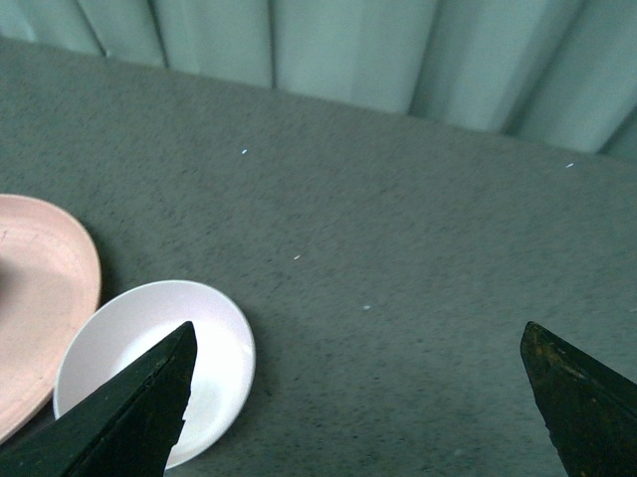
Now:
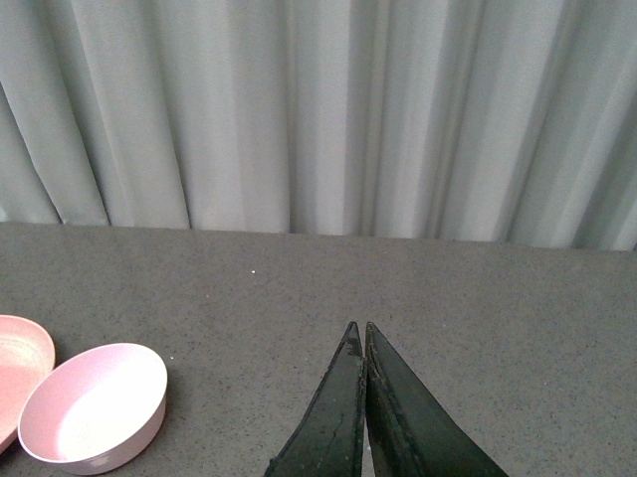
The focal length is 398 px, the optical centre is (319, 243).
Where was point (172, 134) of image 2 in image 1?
out of view
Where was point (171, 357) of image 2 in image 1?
[251, 293]
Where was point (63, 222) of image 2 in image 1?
[106, 54]
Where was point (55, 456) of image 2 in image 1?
hidden
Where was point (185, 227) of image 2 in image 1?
[267, 84]
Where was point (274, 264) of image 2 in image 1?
[389, 165]
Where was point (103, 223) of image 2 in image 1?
[157, 63]
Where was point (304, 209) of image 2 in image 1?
[436, 82]
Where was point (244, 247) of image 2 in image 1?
[347, 130]
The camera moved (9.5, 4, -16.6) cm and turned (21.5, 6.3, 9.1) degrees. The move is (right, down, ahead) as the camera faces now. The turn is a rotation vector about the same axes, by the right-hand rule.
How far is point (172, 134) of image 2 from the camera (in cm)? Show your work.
Match in image 1: out of view, so can't triangulate
Depth ~ 62.2 cm
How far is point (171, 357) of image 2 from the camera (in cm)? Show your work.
Match in image 1: (251, 293)
Lens distortion: small
Corrected for the turn = (251, 293) rotated by (-21.5, -6.3, -9.1) degrees = (215, 480)
Shift in y = 480 - 357 = 123 px
Pixels from centre = 480 - 243 = 237 px
Depth = (focal length * move down - pixels from centre * move ahead) / shift = (398 * 4 - 237 * (-16.6)) / 123 = (1592 - (-3934.2)) / 123 = 5526.2 / 123 = 44.9 cm
